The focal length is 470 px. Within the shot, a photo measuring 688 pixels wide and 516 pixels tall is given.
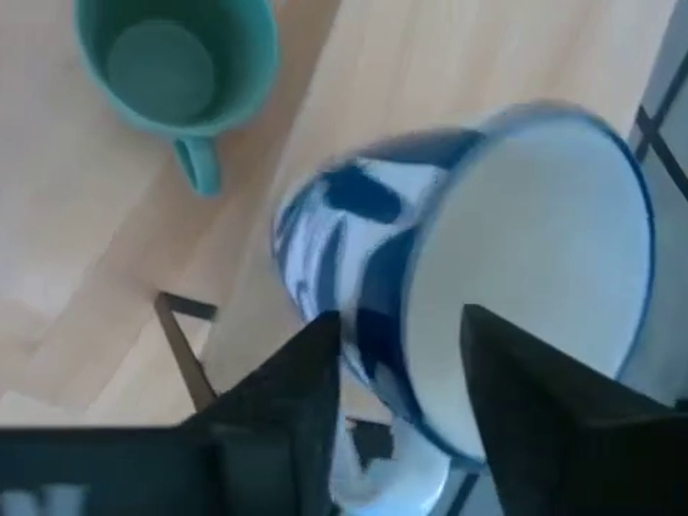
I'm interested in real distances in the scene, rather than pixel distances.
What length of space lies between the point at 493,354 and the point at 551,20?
0.22m

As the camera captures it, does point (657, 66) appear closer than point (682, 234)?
Yes

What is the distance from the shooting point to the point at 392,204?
0.10 m

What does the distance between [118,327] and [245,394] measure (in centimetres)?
26.6

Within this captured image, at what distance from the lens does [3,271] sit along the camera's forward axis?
0.26m

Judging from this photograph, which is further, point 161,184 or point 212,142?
point 161,184

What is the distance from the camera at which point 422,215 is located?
9.1 cm

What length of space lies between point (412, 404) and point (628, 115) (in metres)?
0.26

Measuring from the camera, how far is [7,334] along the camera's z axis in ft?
0.88

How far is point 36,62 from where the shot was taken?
0.846 feet

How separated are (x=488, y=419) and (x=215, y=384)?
4.88 inches

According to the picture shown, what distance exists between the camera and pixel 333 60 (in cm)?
18.6

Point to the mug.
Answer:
[462,273]

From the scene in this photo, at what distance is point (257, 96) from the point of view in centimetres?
22.3

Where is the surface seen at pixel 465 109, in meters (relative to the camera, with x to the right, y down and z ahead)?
(0.057, -0.070, 0.219)

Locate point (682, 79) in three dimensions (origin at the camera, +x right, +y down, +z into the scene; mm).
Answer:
(1367, -719, 1848)

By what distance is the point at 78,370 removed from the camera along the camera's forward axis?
0.29m
